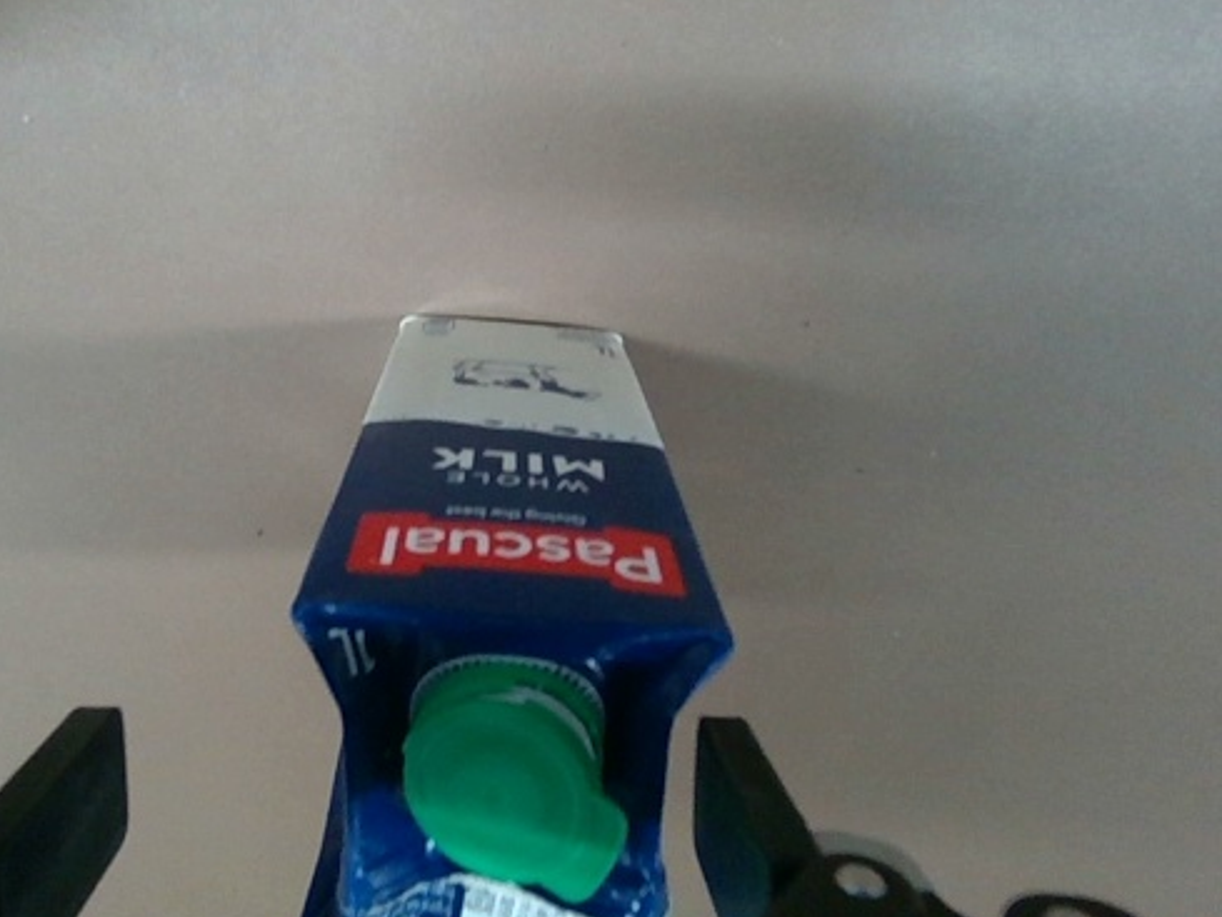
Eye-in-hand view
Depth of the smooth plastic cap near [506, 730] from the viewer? 144mm
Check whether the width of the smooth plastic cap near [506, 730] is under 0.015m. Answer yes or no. no
